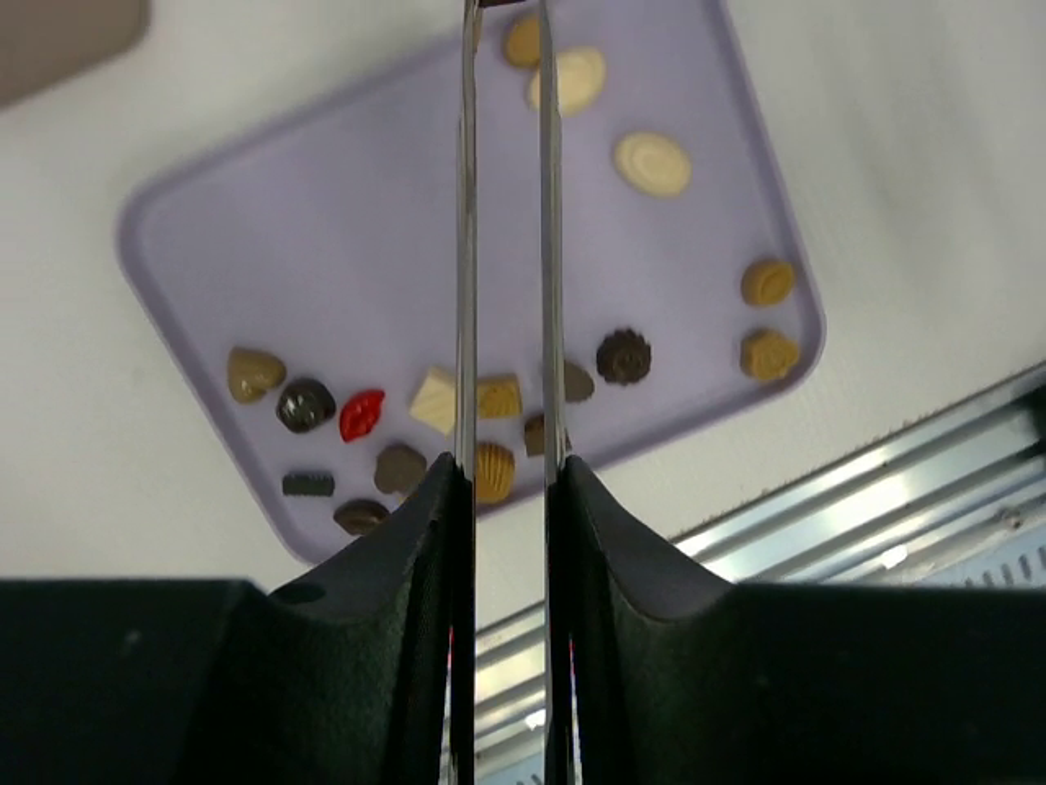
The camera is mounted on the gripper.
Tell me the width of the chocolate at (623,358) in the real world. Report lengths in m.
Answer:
0.027 meters
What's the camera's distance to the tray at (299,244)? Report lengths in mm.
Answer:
314 millimeters
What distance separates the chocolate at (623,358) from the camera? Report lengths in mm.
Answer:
316 millimeters
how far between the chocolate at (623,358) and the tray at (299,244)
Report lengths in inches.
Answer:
6.6 inches
